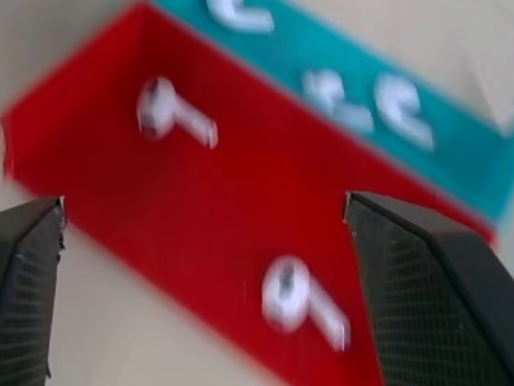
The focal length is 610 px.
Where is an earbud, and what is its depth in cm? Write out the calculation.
Position in the image: (162, 108)
Endpoints: (159, 138), (189, 105)
Size in pixels = √((189 − 159)² + (138 − 105)²) = 45 px
Actual size ≈ 1.9 cm
Distance from the camera = focal length × actual size ÷ size in pixels = 610 × 1.9 ÷ 45 = 25.8 cm
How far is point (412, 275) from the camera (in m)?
0.079
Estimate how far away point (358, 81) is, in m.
0.282
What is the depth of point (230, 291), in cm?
21.8
